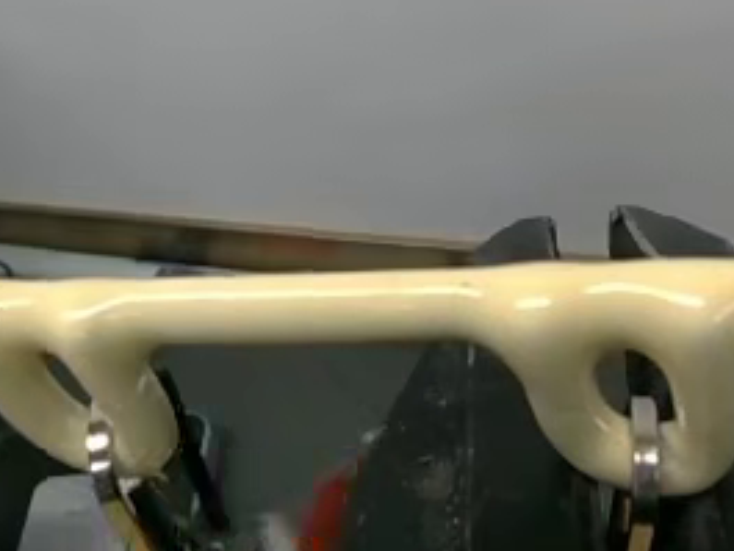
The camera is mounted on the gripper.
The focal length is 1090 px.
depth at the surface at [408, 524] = 0.07m
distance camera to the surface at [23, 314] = 0.07m
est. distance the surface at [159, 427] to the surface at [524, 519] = 0.03m
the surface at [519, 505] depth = 0.07m
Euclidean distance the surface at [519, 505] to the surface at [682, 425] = 0.01m
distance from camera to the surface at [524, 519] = 0.06m
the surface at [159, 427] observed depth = 0.08m
